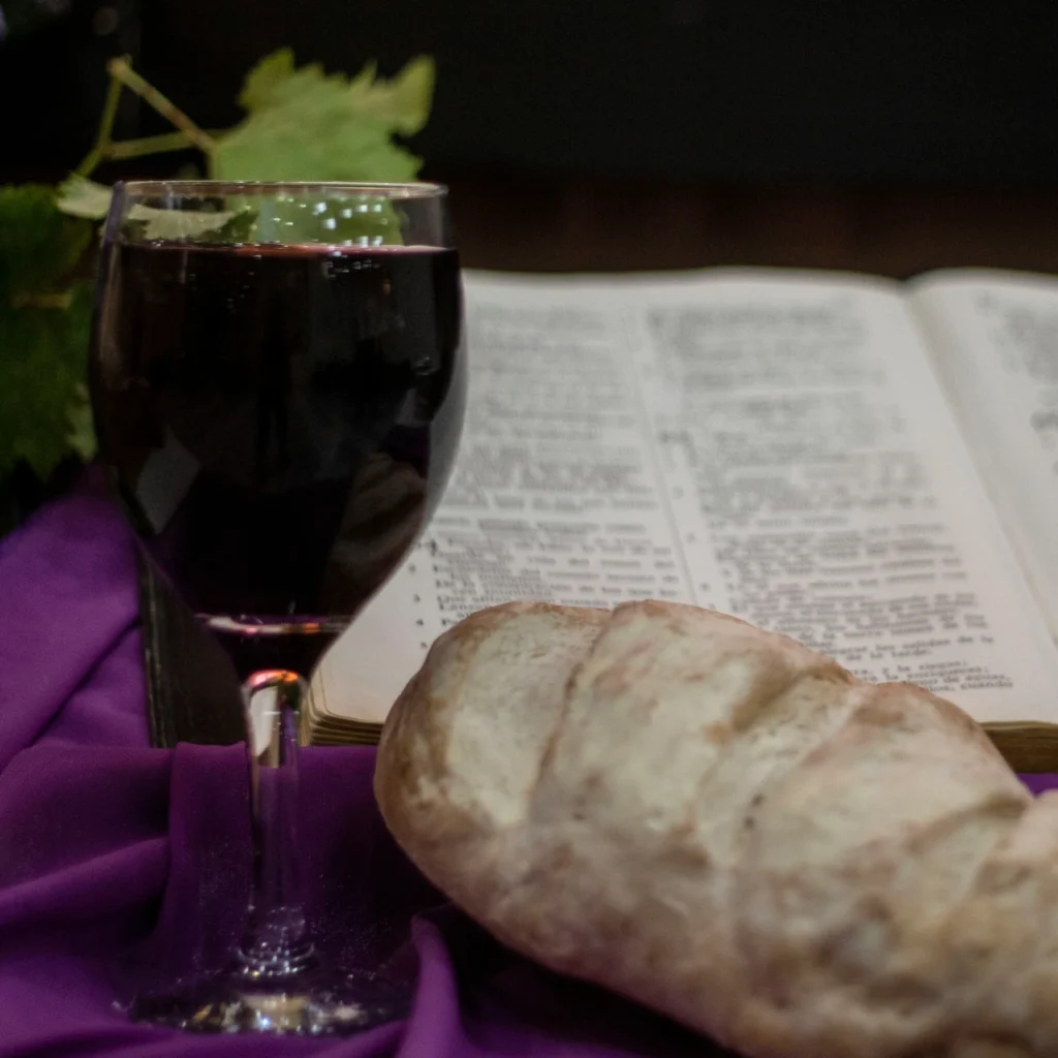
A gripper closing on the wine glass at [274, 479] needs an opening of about 2.4 inches.
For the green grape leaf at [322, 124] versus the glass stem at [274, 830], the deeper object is the green grape leaf.
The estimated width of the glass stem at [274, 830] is 0.3 inches.
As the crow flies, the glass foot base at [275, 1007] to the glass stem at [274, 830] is 1.4 inches.
